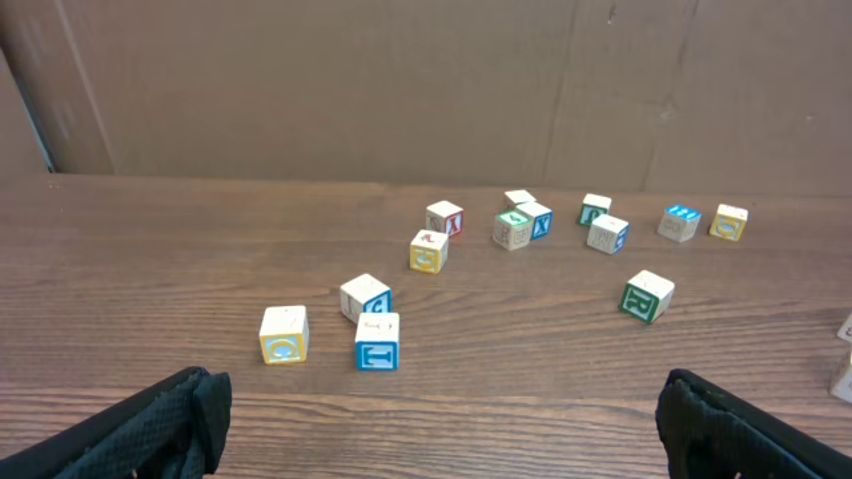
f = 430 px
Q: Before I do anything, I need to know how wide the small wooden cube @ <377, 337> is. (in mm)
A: about 30 millimetres
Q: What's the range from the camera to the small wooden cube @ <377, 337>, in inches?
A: about 12.0 inches
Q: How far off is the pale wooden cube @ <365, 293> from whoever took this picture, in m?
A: about 0.346 metres
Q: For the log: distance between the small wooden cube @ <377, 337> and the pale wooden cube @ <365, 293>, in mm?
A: about 51 millimetres
